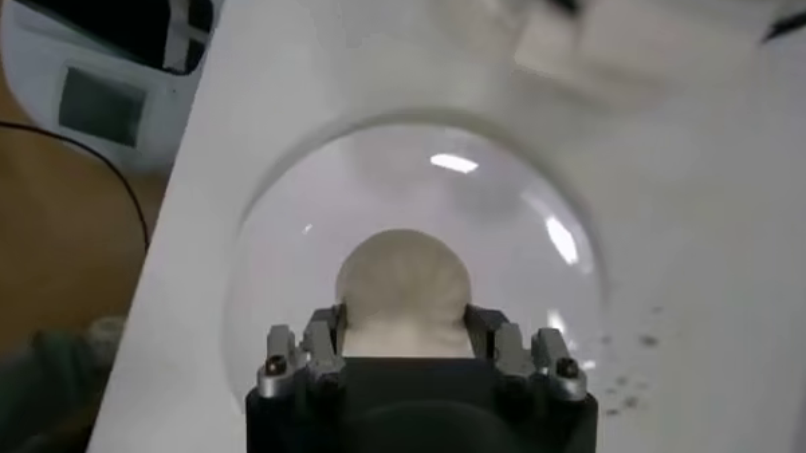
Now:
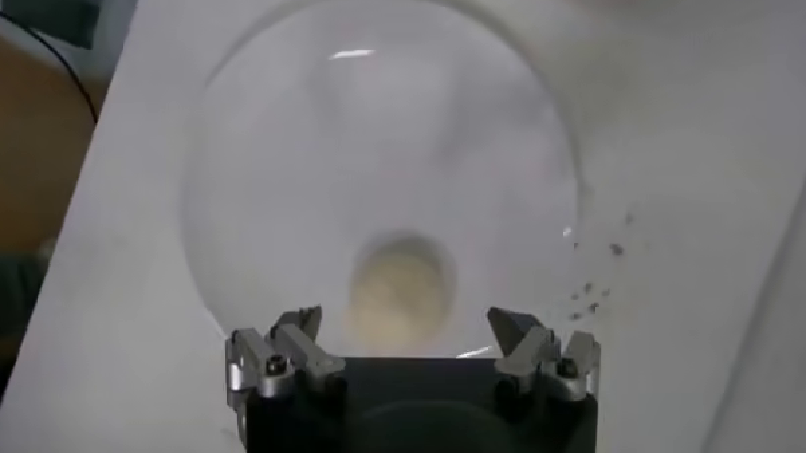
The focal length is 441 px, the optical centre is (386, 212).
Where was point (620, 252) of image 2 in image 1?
[652, 342]
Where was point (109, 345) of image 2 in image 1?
out of view
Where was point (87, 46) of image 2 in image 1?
[132, 144]
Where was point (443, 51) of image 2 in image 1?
[456, 168]
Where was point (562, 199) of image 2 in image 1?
[586, 296]
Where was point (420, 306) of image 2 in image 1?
hidden
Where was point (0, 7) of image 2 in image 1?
[58, 118]
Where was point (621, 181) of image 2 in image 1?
[645, 272]
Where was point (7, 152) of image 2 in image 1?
[62, 239]
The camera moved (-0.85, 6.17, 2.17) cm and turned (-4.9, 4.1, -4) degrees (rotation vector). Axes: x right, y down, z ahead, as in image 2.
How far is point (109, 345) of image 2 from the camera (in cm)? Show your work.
In image 1: out of view, so can't triangulate
Depth by eye ≈ 35.6 cm
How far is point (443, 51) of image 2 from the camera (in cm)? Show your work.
In image 1: (456, 168)
Lens distortion: small
Corrected for the turn = (456, 168) rotated by (4.9, -4.1, 4) degrees = (429, 134)
Parallax in y = 134 - 51 = 83 px
Pixels from centre = 134 - 212 = -78 px
Depth = (focal length · move down - pixels from centre · move ahead) / parallax = (441 · 6.17 - (-78) · 2.17) / 83 = (2720.97 - (-169.26)) / 83 = 2890.23 / 83 = 34.8 cm
